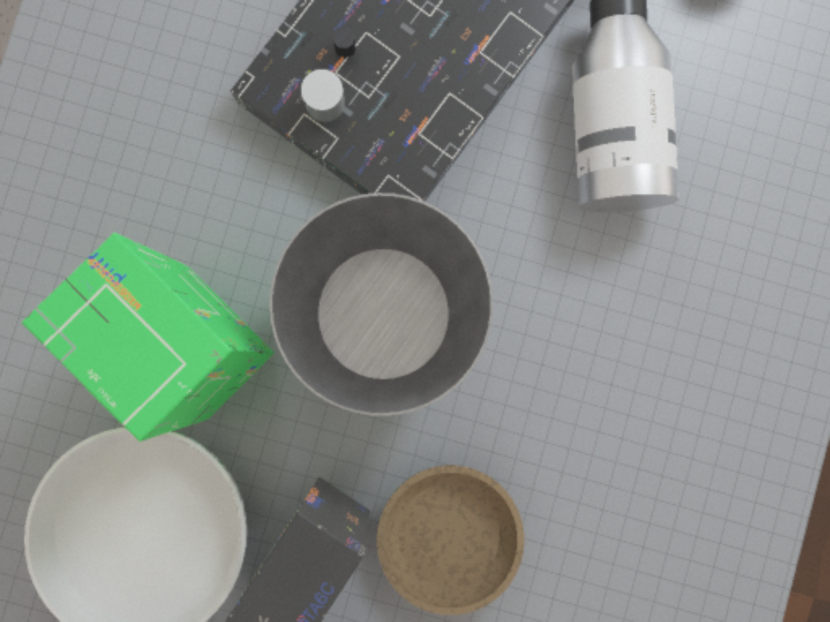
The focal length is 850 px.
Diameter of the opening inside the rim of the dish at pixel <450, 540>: 7.0 cm
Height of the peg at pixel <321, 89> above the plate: 2.2 cm
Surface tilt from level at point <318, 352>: 78 degrees
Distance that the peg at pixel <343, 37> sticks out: 1.5 cm
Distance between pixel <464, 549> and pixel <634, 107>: 24.8 cm
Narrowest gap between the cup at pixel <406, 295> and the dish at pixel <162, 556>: 7.1 cm
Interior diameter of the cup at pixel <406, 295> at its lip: 9.8 cm
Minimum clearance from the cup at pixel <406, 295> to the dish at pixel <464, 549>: 4.5 cm
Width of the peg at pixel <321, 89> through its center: 2.1 cm
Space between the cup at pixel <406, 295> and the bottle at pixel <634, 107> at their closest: 7.5 cm
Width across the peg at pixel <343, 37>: 1.1 cm
